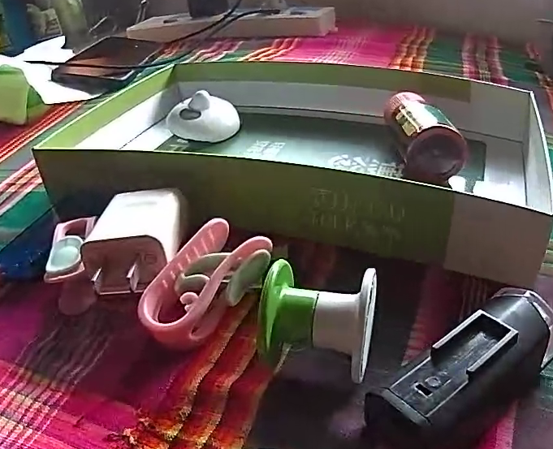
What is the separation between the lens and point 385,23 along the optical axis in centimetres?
61.5

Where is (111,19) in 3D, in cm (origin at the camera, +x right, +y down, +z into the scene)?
(-25.5, -34.9, 74.1)

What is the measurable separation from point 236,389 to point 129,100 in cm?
22.6

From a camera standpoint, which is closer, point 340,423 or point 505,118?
point 340,423

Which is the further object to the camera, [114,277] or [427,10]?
[427,10]

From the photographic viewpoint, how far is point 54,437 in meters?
0.135

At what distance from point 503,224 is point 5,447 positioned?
0.187m

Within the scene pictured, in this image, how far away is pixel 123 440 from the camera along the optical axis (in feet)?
0.438

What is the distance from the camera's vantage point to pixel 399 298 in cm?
17.8

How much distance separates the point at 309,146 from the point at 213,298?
0.466 feet

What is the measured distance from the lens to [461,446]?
0.122 metres

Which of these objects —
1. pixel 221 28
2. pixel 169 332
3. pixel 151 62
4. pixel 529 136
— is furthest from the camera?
pixel 221 28

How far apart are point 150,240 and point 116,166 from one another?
0.228ft

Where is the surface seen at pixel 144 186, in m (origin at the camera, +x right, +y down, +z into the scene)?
(-0.059, -0.019, 0.223)

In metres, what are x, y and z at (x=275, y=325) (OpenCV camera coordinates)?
(0.000, 0.029, 0.140)

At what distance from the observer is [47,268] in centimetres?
17.5

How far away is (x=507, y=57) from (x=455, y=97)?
10.50 inches

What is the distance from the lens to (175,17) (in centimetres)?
62.2

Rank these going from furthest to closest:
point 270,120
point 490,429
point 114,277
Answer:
1. point 270,120
2. point 114,277
3. point 490,429

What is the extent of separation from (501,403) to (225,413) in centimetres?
8.2

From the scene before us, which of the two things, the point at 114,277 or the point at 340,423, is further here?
the point at 114,277

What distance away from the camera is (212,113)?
296 millimetres

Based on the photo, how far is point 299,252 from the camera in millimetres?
203
